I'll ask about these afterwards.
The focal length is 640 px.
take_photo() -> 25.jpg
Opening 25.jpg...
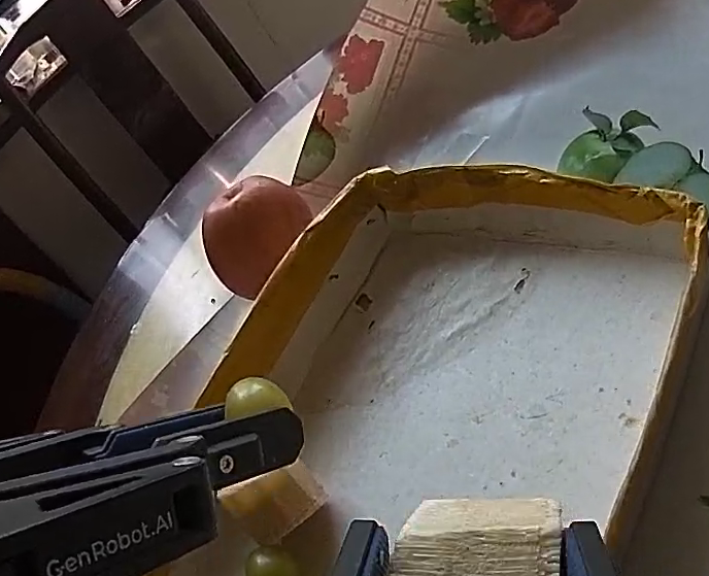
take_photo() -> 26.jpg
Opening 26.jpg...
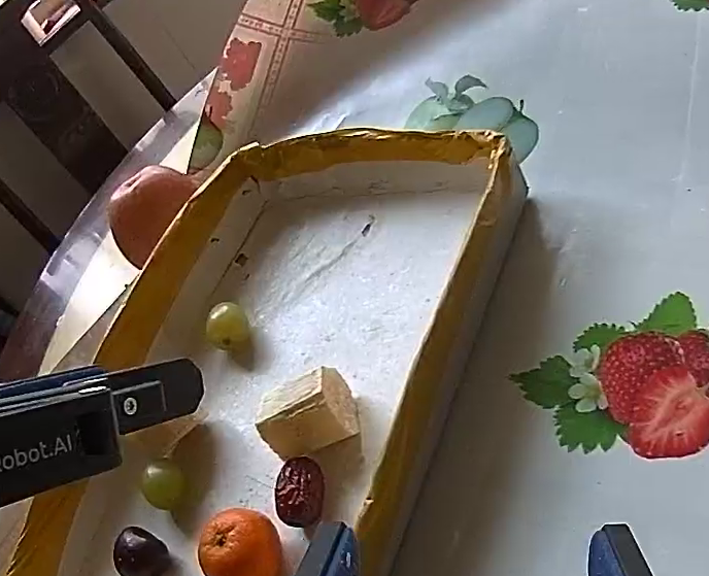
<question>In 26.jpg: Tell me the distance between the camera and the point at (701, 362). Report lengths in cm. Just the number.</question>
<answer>21.6</answer>
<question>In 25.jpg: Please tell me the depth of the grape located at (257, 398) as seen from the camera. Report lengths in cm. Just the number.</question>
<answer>21.9</answer>
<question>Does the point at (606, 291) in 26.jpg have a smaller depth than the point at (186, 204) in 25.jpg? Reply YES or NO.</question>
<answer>YES</answer>
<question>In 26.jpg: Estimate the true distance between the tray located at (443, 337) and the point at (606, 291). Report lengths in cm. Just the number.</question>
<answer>7.7</answer>
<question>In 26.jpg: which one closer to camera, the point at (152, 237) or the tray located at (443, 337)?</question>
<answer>tray located at (443, 337)</answer>
